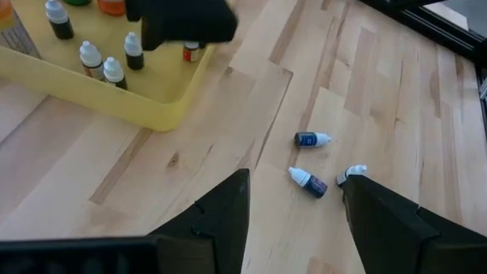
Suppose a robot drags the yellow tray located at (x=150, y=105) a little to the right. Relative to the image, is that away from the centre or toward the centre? toward the centre
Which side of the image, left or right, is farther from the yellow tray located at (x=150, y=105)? right
